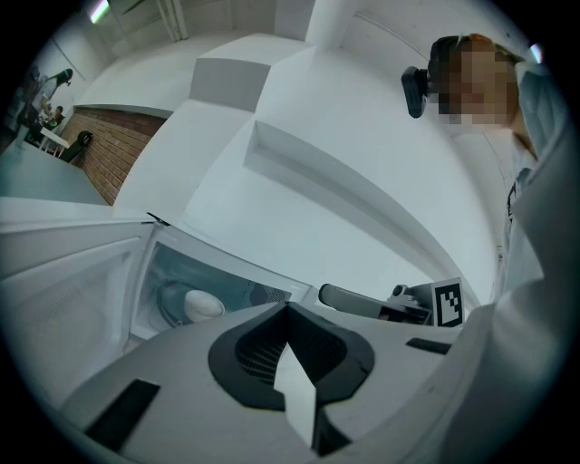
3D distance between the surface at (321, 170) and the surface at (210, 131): 50.4 cm
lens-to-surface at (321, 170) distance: 61.8 cm
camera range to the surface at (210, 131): 40.0 cm
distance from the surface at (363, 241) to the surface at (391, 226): 23.0 cm
